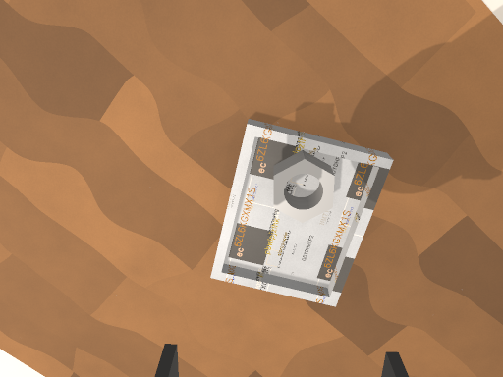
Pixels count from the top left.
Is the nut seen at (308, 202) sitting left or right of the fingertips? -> Right.
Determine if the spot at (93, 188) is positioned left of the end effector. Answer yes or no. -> Yes.
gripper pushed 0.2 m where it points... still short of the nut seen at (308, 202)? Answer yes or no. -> No.
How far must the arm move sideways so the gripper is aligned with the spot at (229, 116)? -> Left: 0.024 m.
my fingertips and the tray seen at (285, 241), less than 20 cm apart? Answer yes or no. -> Yes.
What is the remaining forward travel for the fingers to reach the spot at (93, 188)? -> 0.120 m.
